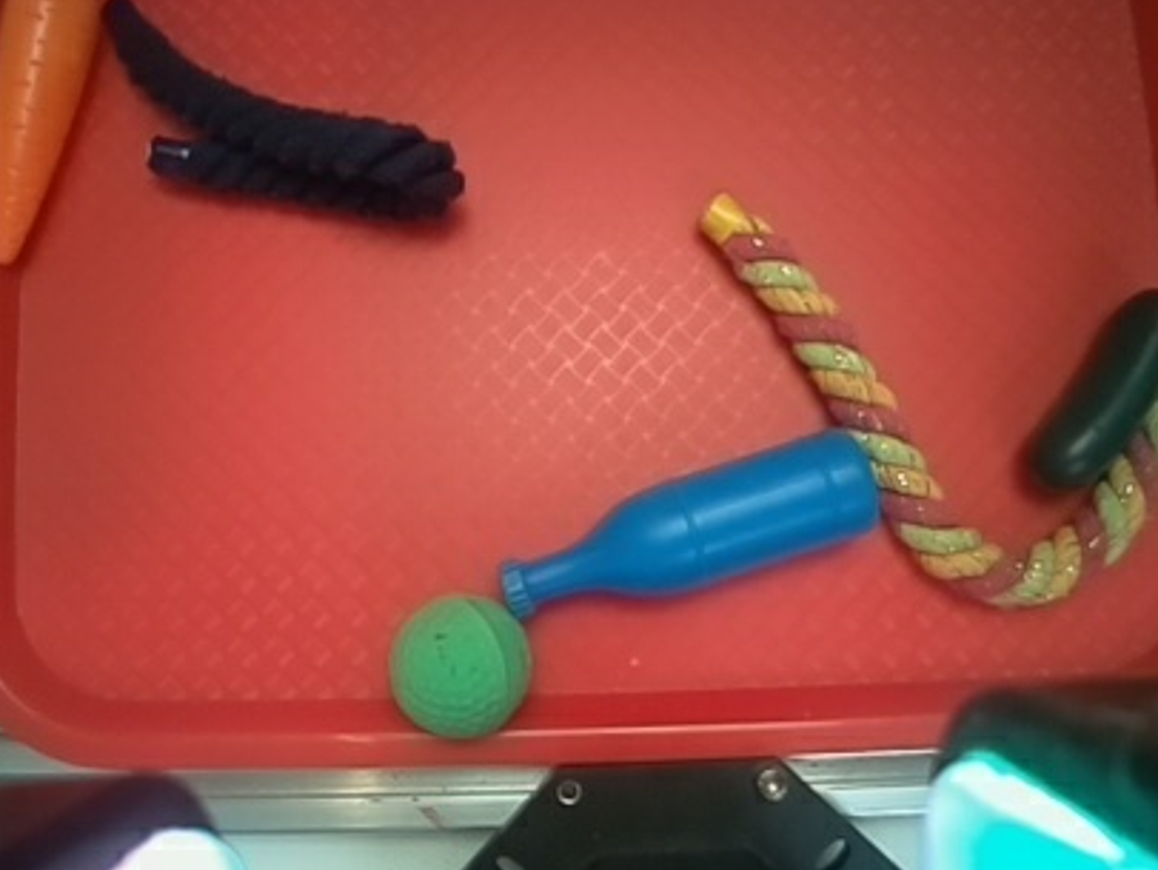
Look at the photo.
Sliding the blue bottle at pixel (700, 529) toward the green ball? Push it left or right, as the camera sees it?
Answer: Left
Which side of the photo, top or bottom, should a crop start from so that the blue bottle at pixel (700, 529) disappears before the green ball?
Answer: Top
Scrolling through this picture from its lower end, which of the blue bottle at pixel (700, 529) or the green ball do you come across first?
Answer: The green ball
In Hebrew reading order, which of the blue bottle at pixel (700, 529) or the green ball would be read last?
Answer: The green ball
